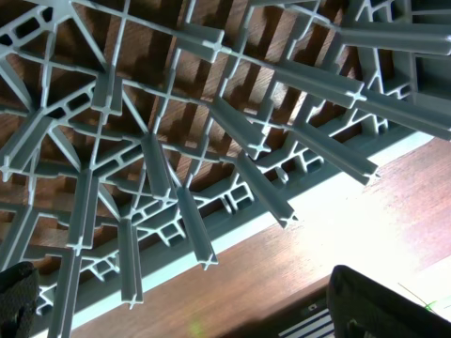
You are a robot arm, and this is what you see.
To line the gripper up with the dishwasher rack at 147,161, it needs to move 2.2 cm left.
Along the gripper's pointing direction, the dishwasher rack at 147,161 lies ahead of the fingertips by 10.1 cm.
